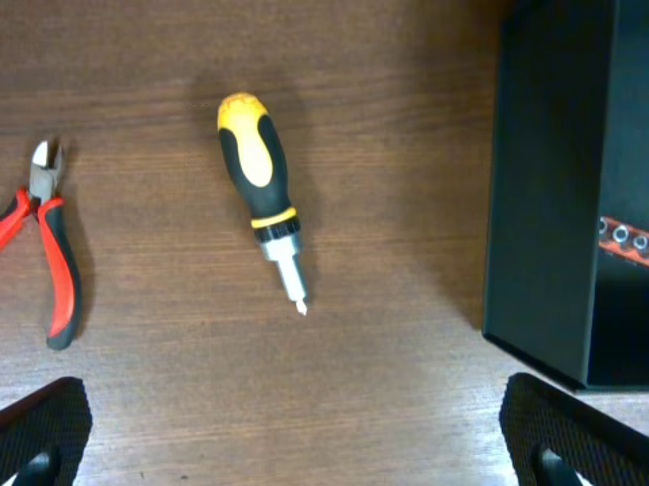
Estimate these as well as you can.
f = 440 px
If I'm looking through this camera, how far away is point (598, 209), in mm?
Around 173 mm
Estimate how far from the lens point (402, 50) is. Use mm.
Around 247 mm
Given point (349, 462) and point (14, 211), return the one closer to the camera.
Point (14, 211)
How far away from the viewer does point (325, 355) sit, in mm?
Around 254 mm
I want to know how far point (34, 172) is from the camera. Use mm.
Around 221 mm
